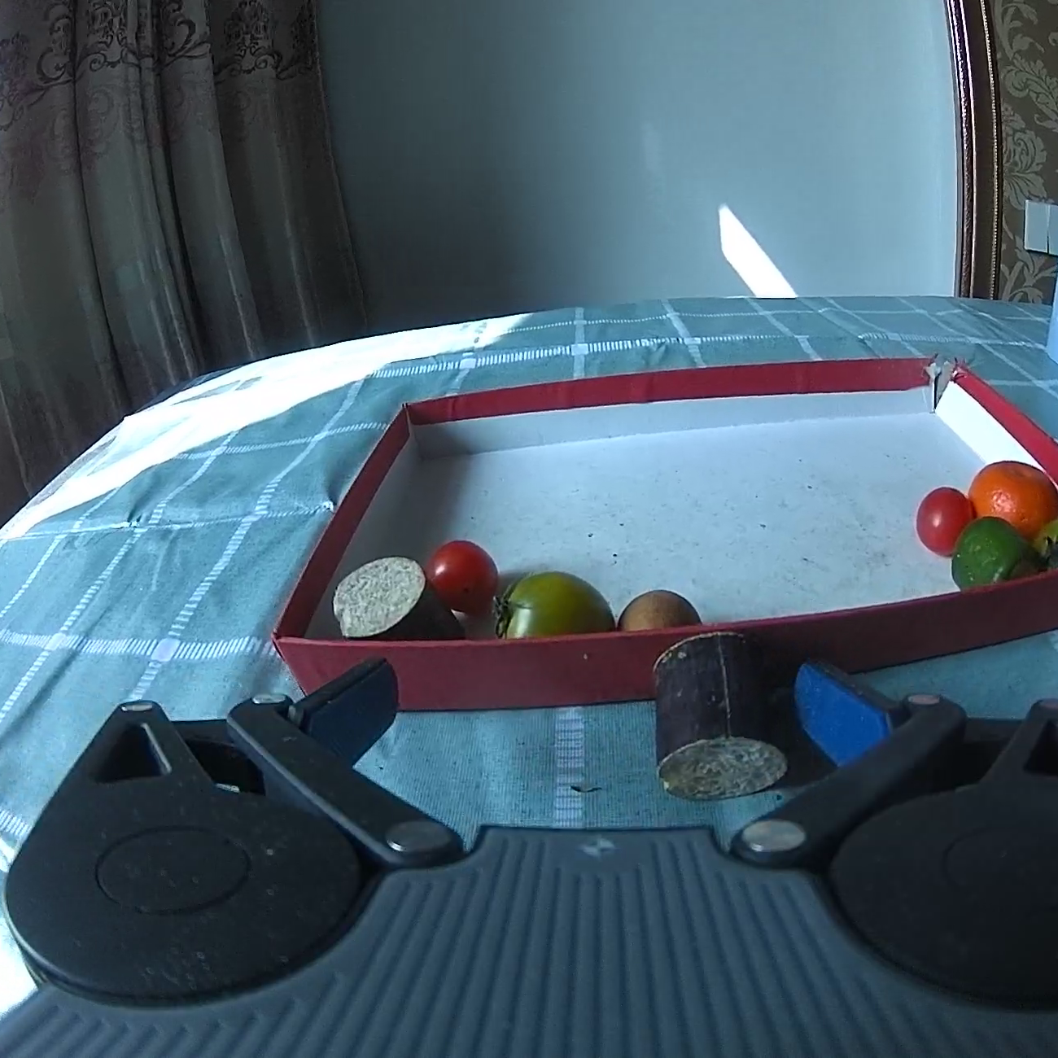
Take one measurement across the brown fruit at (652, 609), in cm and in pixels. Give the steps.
True size ~ 2.1 cm
Edge pixels: (622, 612), (693, 606)
Apparent size = sqrt((693 - 622)**2 + (612 - 606)**2) = 71 px
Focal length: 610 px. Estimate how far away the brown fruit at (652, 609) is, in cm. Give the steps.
Depth = focal length * true size / apparent size = 610 * 2.1 / 71 = 18.0 cm
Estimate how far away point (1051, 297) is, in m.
0.78
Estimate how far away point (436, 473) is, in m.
0.31
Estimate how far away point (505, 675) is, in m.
0.17
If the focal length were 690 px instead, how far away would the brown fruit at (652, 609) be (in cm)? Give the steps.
Depth = focal length * true size / apparent size = 690 * 2.1 / 71 = 20.4 cm
